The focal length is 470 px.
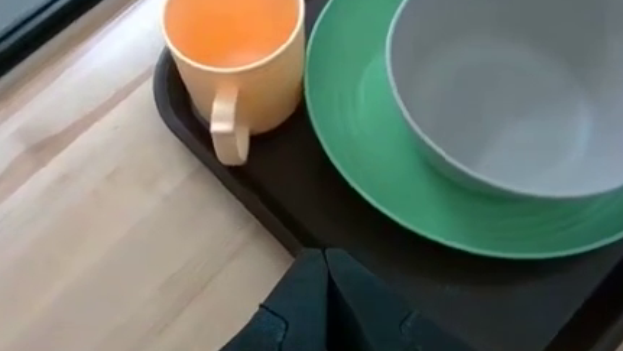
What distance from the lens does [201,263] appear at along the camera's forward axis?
31.2 centimetres

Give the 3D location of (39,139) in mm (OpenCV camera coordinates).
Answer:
(-210, -28, 351)

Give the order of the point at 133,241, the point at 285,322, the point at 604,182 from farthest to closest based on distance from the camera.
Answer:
1. the point at 133,241
2. the point at 604,182
3. the point at 285,322

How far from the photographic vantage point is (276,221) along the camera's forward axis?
1.000 feet

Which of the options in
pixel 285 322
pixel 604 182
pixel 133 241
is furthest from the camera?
pixel 133 241

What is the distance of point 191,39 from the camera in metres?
0.304

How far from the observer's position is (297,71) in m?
0.304

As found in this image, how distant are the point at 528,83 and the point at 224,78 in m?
0.223

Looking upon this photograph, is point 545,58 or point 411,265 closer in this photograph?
point 411,265

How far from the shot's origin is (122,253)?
0.314m

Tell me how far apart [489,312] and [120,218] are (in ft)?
0.838

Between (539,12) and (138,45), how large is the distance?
30.8cm

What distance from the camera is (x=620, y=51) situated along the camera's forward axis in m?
0.312

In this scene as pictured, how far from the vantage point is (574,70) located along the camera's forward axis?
0.339 m

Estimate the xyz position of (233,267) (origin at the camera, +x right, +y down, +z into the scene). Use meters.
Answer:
(-0.053, 0.063, 0.311)

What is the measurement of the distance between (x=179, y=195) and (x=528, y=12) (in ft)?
0.913

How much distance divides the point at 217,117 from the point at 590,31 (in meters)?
0.254

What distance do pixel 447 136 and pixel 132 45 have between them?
0.869ft

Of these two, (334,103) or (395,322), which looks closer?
(395,322)

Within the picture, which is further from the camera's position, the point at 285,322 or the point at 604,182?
the point at 604,182

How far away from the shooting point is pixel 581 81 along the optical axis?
336 mm

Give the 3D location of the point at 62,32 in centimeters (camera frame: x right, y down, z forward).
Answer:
(-21.5, -12.3, 39.5)

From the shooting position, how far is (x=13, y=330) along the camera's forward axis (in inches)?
11.49
